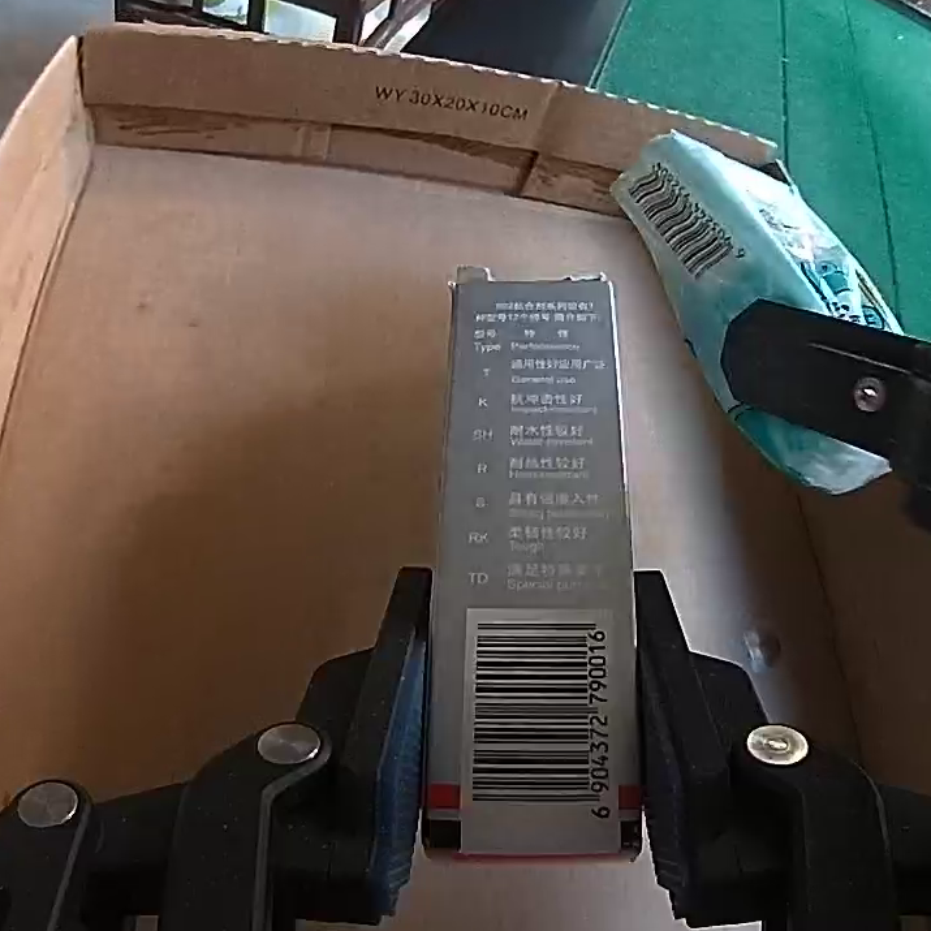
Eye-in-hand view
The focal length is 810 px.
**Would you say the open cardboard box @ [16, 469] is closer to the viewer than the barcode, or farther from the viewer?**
farther

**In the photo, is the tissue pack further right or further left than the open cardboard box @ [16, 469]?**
right

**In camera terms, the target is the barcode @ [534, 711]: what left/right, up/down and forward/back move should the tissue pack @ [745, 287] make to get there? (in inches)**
1.4 to the left, then 2.3 down, then 1.5 back

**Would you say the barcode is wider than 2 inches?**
nope

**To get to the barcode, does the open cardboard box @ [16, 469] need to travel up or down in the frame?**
down

